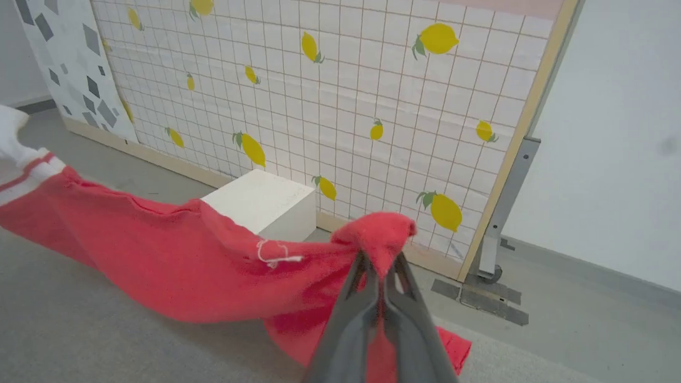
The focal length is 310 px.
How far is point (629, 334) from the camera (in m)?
0.754
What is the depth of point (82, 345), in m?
0.242
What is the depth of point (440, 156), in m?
0.681
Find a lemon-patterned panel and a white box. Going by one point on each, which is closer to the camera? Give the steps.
Lemon-patterned panel: at (344, 93), depth ≈ 69.9 cm
White box: at (262, 200), depth ≈ 82.6 cm
Depths: 69.9 < 82.6
Answer: lemon-patterned panel
